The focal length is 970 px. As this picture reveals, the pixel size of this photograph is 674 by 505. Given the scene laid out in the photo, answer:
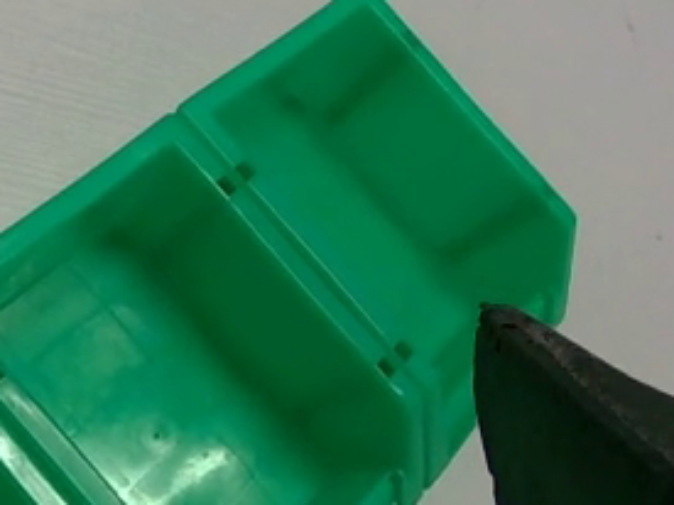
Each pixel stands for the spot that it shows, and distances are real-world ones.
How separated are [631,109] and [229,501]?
354 millimetres

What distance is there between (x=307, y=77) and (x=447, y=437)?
16.0 cm

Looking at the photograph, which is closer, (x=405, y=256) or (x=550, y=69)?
(x=405, y=256)

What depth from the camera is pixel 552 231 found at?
0.430 m

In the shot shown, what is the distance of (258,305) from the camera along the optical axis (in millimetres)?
375

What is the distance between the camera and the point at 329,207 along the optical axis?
462mm

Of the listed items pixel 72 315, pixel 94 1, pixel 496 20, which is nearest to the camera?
pixel 72 315

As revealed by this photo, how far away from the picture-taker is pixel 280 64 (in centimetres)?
38.3

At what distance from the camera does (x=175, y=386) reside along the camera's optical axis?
1.295 feet

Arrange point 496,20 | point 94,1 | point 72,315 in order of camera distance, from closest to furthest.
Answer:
point 72,315 < point 94,1 < point 496,20

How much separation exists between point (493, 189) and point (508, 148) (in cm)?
2.1

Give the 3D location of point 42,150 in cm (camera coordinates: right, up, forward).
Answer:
(-12.8, 4.4, 40.8)

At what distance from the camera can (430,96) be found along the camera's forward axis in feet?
1.401

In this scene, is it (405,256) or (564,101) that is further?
(564,101)

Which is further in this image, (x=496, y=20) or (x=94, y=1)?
(x=496, y=20)

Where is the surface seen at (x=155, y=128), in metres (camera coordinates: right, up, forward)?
(-0.067, 0.045, 0.347)

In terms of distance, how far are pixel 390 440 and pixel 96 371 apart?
0.390 ft

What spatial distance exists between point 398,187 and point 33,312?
185 mm

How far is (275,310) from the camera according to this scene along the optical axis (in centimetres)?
37.0

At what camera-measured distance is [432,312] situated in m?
0.470

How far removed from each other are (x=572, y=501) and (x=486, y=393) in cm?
3.7

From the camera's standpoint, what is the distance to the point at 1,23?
419mm

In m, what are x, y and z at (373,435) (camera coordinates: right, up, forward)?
(0.013, -0.070, 0.375)
